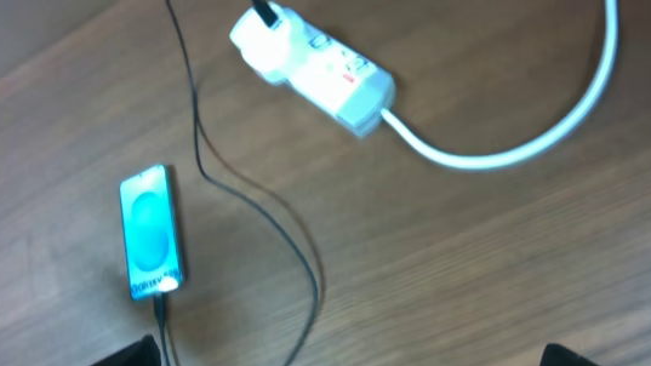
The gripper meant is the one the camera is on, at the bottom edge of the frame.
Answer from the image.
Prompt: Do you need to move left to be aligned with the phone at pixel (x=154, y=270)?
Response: yep

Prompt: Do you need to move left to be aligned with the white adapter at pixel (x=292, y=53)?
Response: yep

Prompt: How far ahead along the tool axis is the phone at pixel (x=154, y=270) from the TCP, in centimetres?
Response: 28.8 cm

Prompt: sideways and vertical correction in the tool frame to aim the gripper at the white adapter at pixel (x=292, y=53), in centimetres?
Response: 6.0 cm to the left; 5.6 cm up

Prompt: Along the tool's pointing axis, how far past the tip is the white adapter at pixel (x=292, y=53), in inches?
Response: 14.2 in

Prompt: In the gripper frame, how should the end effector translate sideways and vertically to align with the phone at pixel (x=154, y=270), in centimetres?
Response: 21.2 cm to the left; 15.8 cm down

